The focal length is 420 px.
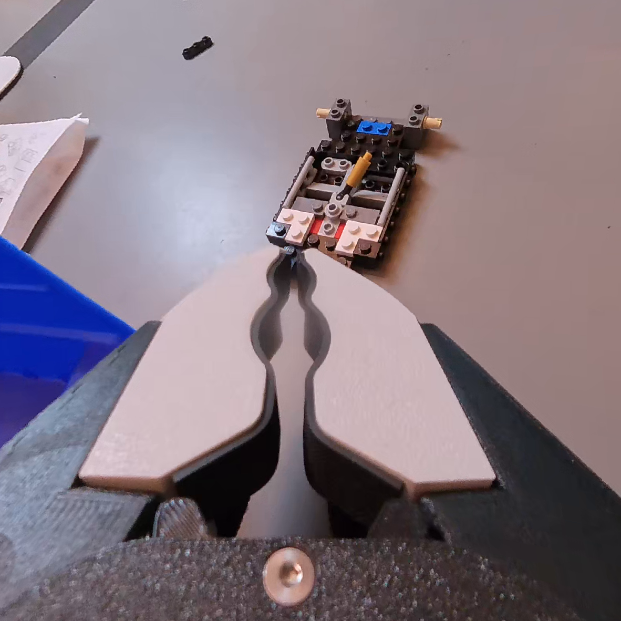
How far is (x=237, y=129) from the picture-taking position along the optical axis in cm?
24.4

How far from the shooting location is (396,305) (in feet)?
0.332

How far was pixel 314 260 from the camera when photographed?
0.117 meters

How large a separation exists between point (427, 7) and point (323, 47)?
7.0cm

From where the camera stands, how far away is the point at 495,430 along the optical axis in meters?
0.074

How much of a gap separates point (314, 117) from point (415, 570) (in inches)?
9.05

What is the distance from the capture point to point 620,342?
150 mm

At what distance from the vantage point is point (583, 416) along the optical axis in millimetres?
143

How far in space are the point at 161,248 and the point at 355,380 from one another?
0.538 feet

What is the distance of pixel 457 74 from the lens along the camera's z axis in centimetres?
22.5

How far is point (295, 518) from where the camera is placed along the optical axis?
14.7 cm

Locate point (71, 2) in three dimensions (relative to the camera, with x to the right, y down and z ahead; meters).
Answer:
(-0.228, -0.293, 0.377)

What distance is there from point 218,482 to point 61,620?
2.6 centimetres

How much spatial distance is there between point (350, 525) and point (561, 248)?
0.429 feet

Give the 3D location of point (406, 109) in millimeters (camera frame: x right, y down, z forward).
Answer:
(51, -108, 222)

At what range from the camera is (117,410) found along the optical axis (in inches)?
2.89

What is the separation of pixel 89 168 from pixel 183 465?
0.829 feet

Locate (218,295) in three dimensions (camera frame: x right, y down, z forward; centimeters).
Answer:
(-2.2, -0.4, 10.2)
